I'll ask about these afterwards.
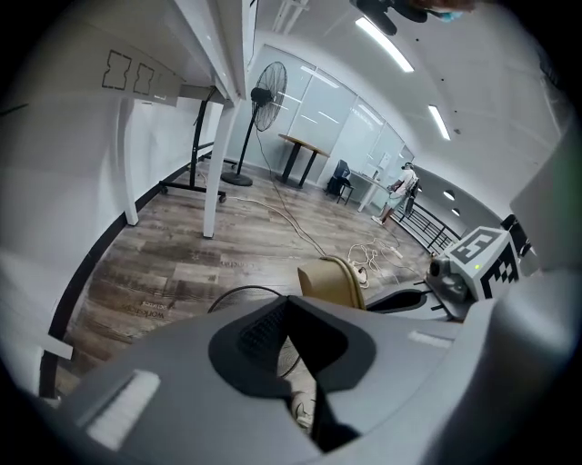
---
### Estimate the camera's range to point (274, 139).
8 ft

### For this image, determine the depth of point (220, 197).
4 ft

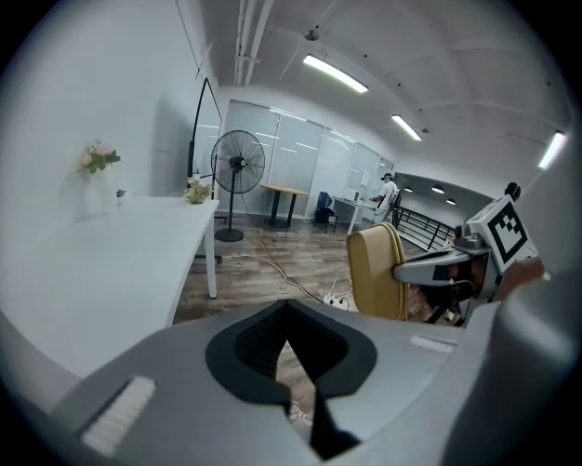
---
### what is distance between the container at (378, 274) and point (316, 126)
12 ft

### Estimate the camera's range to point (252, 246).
6 ft

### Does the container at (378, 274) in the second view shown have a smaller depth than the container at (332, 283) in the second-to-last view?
No

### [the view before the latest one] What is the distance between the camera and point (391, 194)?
8 ft

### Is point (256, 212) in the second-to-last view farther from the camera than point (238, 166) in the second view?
No

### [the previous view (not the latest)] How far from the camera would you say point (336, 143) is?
9 ft

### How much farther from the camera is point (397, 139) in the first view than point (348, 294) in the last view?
5 ft

